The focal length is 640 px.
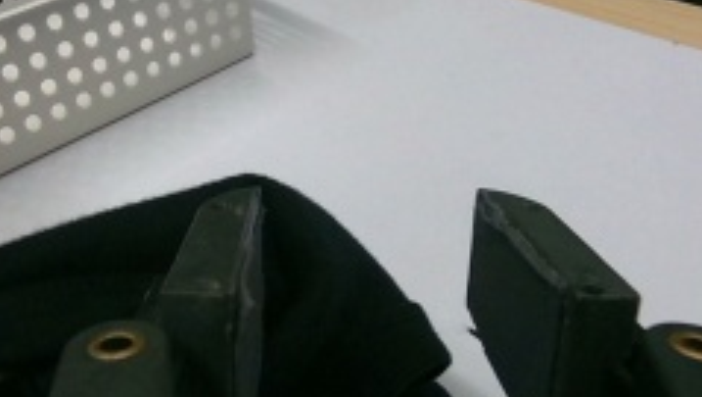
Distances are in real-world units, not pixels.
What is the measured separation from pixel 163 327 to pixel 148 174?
27.3 centimetres

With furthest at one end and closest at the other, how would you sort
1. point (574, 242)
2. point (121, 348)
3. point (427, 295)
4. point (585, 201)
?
1. point (585, 201)
2. point (427, 295)
3. point (574, 242)
4. point (121, 348)

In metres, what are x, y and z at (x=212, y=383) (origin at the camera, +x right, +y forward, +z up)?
(-0.015, 0.069, -0.020)

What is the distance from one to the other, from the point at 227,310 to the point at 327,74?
1.092 ft

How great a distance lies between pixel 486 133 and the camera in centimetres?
33.4

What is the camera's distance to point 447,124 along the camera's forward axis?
0.342 metres

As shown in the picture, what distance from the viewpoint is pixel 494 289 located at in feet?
0.308

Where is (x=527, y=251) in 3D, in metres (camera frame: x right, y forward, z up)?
(0.023, 0.084, -0.007)

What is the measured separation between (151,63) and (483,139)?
0.193m

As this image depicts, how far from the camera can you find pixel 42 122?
0.333 m

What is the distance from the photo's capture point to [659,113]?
1.104 ft

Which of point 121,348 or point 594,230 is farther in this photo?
point 594,230

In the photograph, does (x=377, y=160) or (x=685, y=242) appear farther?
(x=377, y=160)

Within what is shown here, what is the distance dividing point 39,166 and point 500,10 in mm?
308

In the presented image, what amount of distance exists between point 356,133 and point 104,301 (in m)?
0.224

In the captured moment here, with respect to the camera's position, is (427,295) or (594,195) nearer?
(427,295)

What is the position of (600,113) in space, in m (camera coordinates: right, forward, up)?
(0.129, 0.340, 0.044)

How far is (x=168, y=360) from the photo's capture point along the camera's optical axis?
0.063 m

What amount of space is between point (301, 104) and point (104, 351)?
0.312 metres

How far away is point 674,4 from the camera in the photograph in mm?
471

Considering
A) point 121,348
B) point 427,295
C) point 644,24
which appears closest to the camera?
point 121,348

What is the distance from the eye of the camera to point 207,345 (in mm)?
69

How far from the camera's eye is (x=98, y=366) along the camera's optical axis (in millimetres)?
60
